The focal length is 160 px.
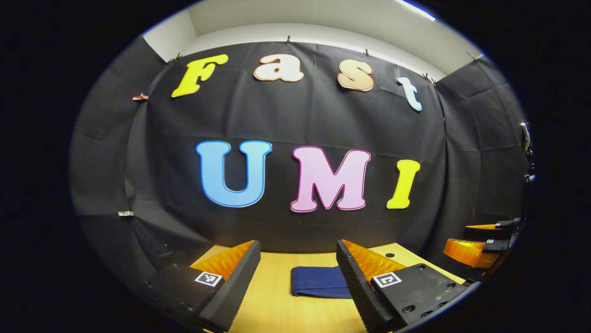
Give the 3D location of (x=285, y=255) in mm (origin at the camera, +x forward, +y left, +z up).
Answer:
(731, 64, -546)

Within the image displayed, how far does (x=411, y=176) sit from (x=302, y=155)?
557 millimetres

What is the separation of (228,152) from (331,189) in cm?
44.8

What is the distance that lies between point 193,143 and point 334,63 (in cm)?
77.8

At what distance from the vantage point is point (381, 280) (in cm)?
4.8

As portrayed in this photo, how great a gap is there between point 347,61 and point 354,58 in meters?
0.07

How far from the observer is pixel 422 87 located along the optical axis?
601mm

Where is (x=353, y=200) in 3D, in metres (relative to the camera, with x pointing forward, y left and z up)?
(0.619, -0.244, -0.161)

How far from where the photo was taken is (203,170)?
59.7 centimetres

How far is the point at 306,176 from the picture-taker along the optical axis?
0.61 metres

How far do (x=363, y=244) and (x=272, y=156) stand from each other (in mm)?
671

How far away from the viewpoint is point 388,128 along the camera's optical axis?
0.61m

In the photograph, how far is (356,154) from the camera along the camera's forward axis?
2.000 ft

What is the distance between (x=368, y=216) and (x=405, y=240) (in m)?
0.39

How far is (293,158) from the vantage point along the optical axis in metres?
0.61

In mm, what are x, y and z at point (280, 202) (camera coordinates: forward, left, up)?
(620, 61, -165)

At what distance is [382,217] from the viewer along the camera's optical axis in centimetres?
64.8

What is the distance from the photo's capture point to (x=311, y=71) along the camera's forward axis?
1.928ft
